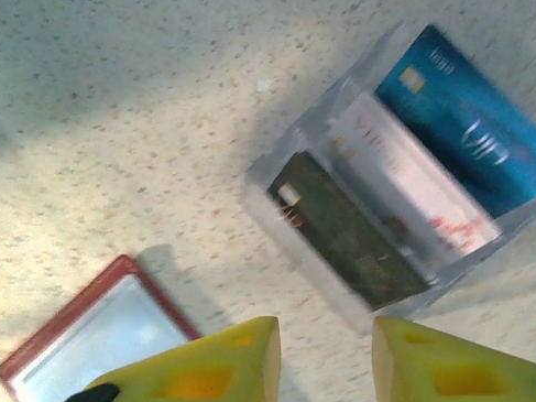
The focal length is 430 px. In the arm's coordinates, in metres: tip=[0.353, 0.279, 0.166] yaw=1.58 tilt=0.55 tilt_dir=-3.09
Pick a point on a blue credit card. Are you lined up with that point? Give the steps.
Blue credit card: at (470, 127)
Going straight down, the gripper lands at: (332, 268)
Offset right in the image ≈ 0.063 m
Offset up in the image ≈ 0.064 m
Image right, in the arm's axes = (cos(yaw), sin(yaw)) = (cos(1.58), sin(1.58)) = (-0.009, 1.000)
Image up, in the arm's axes = (-sin(yaw), cos(yaw)) = (-1.000, -0.009)
Move = offset right × image right + offset up × image up = 0.063 × (-0.009, 1.000) + 0.064 × (-1.000, -0.009) = (-0.065, 0.062) m
Target = tip + move = (0.353, 0.279) + (-0.065, 0.062) = (0.288, 0.341) m
Length of the move = √((-0.065)² + 0.062²) = 0.090 m
Lined up (within 0.02 m)? 0.090 ≥ 0.02, so no
